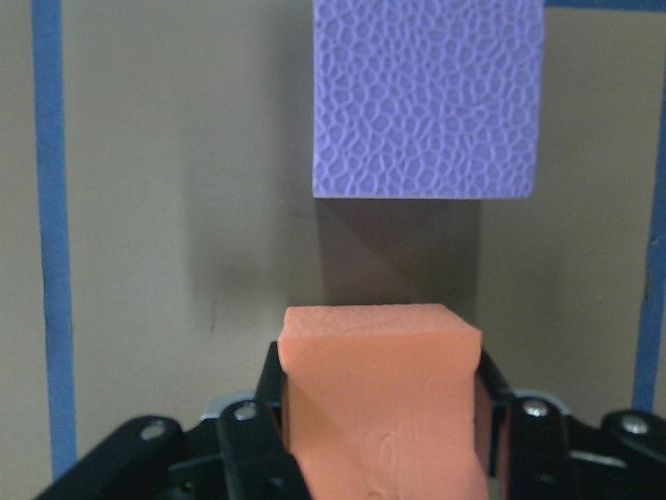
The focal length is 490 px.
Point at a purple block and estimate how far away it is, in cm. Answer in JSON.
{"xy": [427, 83], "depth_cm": 12.2}
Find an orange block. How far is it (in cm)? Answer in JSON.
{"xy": [380, 396], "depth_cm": 13.6}
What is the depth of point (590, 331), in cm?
19.9
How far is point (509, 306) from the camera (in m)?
0.196
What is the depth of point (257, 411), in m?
0.111
